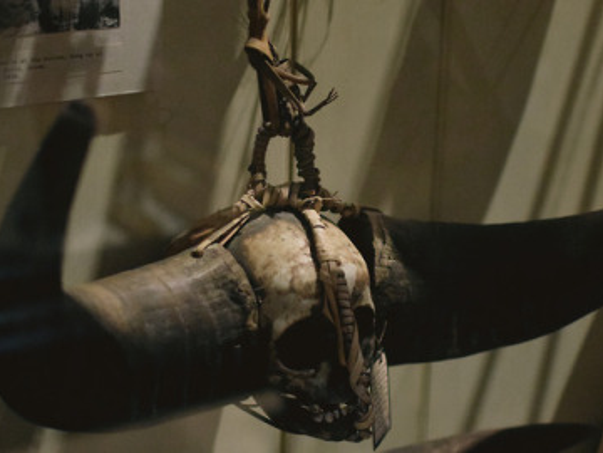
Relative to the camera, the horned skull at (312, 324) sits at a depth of 5.5 ft.
